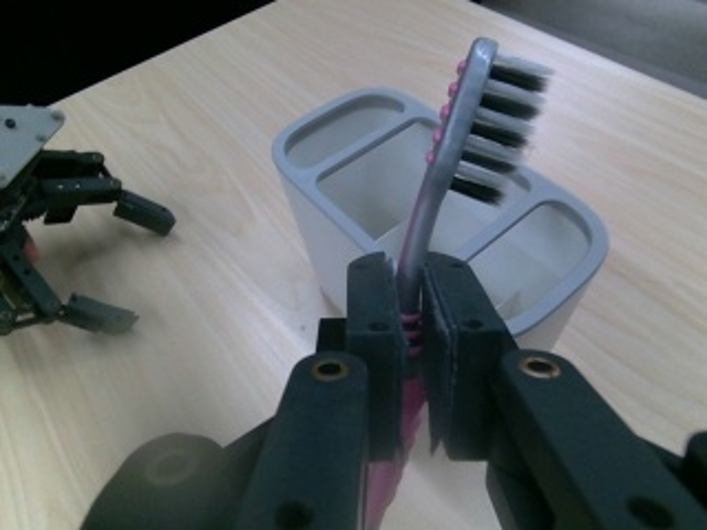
**Question:** Work out whether the spot at x=438, y=500 or the toothbrush at x=469, y=122 is the more distant one.
**Answer:** spot at x=438, y=500

**Question:** Distance of the spot at x=279, y=378 from the lens (centimetres)? Digits only.
**Answer:** 28.2

**Question:** Okay, the spot at x=89, y=458 versus the spot at x=264, y=244: which one's closer to the camera?
**Answer:** spot at x=89, y=458

